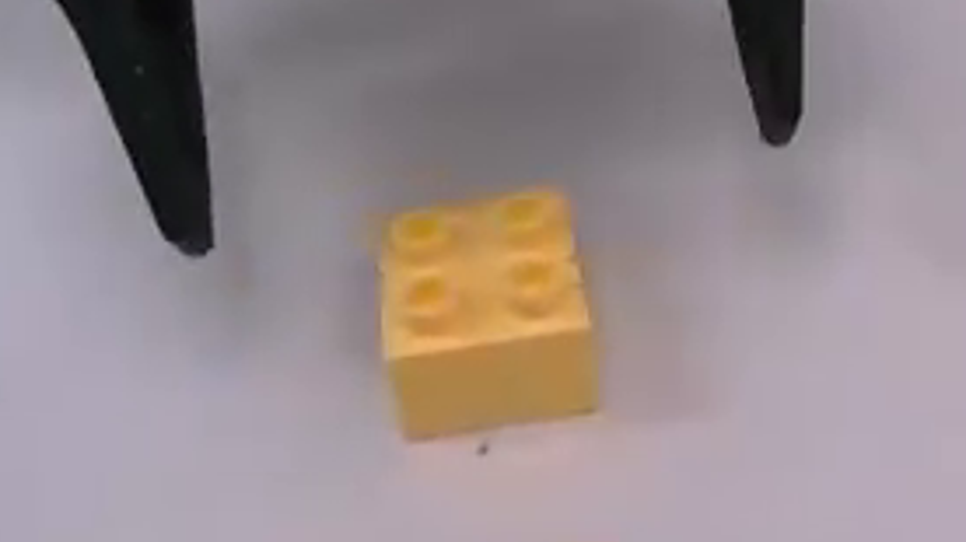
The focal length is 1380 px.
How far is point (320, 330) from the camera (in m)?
0.240
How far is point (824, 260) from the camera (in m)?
0.237
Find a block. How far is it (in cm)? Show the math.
Position in the image: (484, 302)
Edge pixels: (464, 204), (501, 425)
Apparent size = √((501 − 464)² + (425 − 204)²) = 224 px
Real size ≈ 3.7 cm
Distance from the camera = focal length × real size ÷ apparent size = 1380 × 3.7 ÷ 224 = 22.8 cm
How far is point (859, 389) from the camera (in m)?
0.216
